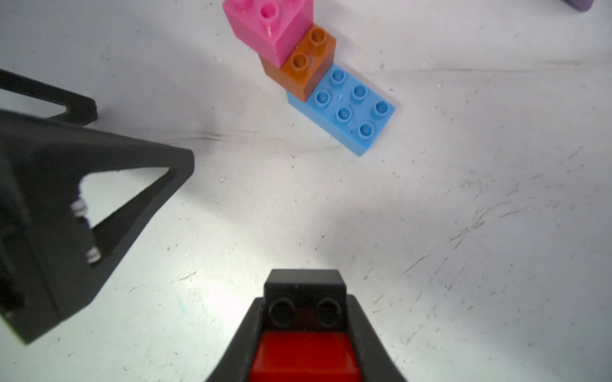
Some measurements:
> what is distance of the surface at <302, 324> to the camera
0.078 m
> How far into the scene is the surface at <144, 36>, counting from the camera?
0.163 m
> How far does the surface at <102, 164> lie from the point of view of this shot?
0.076 m
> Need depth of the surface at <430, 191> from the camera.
0.147 m
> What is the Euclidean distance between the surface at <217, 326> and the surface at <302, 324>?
0.098 m
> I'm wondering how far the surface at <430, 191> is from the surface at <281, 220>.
0.104 m
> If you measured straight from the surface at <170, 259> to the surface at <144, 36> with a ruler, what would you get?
0.157 m
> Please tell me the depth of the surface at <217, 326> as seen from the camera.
0.146 m
